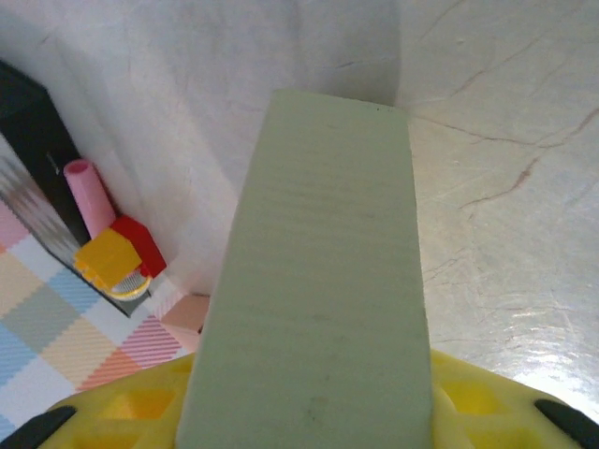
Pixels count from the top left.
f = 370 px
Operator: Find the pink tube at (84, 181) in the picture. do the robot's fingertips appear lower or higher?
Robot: lower
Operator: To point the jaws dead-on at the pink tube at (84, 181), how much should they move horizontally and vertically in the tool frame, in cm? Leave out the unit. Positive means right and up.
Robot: -17.6, -2.8
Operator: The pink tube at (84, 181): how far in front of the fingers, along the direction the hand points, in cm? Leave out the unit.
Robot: 21.7
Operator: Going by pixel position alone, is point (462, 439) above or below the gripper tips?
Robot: below
